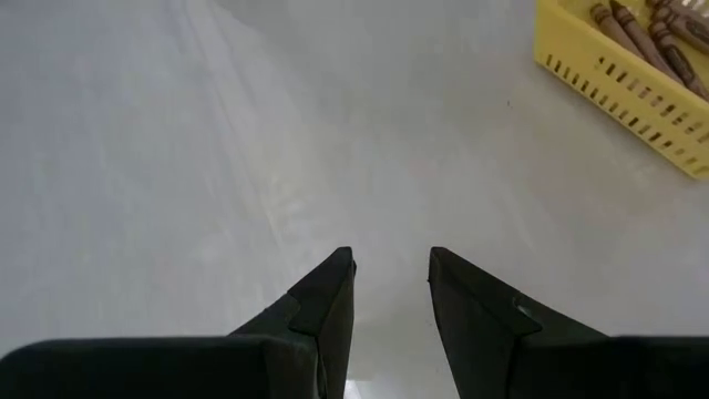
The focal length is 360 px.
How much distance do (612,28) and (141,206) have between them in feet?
1.145

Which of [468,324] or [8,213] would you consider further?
[8,213]

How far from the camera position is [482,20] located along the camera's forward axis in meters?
0.270

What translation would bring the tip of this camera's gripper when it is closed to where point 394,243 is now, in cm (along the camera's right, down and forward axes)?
(1.3, 0.6, 11.5)

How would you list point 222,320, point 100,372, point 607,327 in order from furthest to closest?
1. point 222,320
2. point 607,327
3. point 100,372

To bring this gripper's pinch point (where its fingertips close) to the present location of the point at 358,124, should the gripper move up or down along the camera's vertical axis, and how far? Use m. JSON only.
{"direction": "up", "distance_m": 0.075}

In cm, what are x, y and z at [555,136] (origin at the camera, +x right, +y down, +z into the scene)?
(12.8, -4.2, 23.1)

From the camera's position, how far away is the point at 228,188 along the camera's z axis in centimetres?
25.6

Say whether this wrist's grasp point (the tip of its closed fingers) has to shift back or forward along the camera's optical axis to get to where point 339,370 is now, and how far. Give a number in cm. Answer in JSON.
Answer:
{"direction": "back", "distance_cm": 2.8}

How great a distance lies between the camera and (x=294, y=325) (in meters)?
0.062

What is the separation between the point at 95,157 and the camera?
28.4 centimetres

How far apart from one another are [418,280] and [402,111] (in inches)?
4.66

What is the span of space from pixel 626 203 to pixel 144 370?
25.1 centimetres

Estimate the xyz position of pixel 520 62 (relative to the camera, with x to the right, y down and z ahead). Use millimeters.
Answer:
(115, -99, 253)

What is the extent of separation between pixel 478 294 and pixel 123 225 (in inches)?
10.60

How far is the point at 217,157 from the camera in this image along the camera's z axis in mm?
266

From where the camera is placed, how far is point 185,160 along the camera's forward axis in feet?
0.885

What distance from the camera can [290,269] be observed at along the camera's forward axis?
22.9 centimetres

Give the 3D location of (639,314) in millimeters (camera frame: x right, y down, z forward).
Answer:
(151, 60, 190)

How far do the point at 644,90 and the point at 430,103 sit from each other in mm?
120

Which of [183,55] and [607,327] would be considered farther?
[183,55]

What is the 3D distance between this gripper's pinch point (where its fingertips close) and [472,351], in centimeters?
3.9

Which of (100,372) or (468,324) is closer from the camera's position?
(100,372)

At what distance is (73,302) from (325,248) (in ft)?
0.591

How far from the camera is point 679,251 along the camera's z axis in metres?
0.197

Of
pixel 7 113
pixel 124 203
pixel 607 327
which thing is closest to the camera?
pixel 607 327

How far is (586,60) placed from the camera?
20.3 cm
